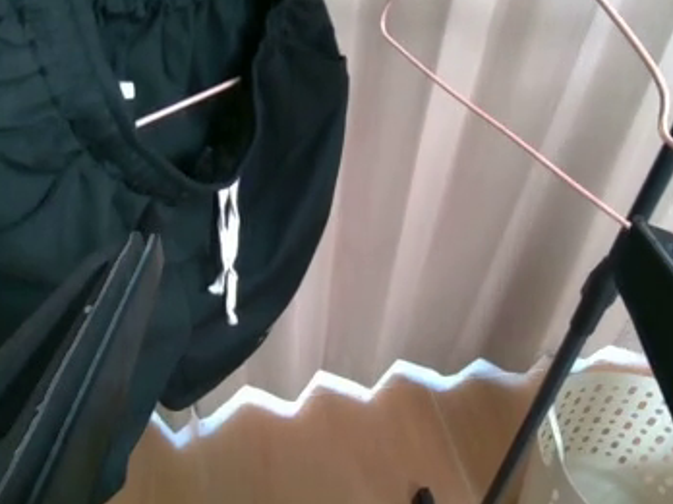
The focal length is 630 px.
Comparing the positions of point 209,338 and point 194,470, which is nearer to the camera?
point 209,338

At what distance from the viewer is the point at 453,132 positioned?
1105 mm

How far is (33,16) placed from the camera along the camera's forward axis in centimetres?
38.6

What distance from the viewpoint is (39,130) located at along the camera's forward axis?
408mm

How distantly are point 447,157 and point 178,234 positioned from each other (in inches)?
27.79

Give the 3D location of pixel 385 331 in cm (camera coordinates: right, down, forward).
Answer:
(10.6, 17.0, 136.0)

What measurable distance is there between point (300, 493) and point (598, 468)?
655mm

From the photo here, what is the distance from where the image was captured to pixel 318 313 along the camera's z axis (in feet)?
4.345

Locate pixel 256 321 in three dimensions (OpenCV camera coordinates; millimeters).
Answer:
(-92, 80, 732)

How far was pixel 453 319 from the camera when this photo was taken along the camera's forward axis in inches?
55.77

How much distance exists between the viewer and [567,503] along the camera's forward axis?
3.381 feet

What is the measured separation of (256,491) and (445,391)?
53.4 cm

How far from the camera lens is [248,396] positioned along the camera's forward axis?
145.3 cm

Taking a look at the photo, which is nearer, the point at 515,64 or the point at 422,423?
the point at 515,64

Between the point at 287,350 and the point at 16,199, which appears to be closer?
the point at 16,199

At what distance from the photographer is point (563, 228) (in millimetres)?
1277

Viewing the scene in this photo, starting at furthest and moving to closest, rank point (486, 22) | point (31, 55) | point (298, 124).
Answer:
point (486, 22)
point (298, 124)
point (31, 55)

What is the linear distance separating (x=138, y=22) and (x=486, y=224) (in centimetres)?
88.8

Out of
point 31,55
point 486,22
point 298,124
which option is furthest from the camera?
point 486,22

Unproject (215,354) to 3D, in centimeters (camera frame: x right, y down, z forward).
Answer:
(-13.5, 11.5, 71.0)

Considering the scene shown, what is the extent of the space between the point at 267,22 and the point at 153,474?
3.624 feet

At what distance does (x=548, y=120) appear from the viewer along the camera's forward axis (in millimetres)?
1083

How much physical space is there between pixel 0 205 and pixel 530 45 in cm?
83.6
